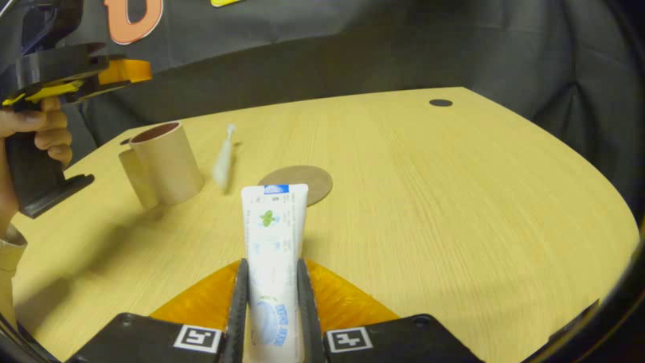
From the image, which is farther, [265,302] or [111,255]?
[111,255]

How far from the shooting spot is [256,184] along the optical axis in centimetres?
31.5

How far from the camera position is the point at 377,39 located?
20.79 inches

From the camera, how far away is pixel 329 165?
0.334m

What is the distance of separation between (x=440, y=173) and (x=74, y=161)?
115.2 centimetres

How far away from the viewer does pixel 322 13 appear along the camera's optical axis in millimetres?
500

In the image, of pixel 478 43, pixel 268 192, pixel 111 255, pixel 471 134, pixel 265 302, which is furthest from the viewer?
pixel 478 43

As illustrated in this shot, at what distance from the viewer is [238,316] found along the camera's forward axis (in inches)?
3.45

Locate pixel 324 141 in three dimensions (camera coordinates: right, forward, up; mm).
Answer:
(4, 405, 72)

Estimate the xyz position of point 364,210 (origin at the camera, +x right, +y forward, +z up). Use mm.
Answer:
(42, 249, -33)

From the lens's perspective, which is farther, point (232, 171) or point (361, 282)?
point (232, 171)

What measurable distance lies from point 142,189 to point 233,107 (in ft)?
1.656

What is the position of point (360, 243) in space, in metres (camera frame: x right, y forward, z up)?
(0.033, 0.212, -0.060)

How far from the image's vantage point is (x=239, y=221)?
0.254 meters

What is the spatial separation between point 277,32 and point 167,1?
1.337 feet

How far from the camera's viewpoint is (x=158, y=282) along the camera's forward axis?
0.180 m

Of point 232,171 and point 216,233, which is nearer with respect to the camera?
point 216,233

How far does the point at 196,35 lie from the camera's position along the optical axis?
0.544 meters

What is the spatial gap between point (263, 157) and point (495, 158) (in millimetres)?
340

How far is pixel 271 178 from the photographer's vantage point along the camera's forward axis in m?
0.323

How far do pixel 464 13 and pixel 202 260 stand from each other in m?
0.772

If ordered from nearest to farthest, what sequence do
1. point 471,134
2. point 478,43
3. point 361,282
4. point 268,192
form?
point 268,192 < point 361,282 < point 471,134 < point 478,43

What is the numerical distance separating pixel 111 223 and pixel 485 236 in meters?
0.432
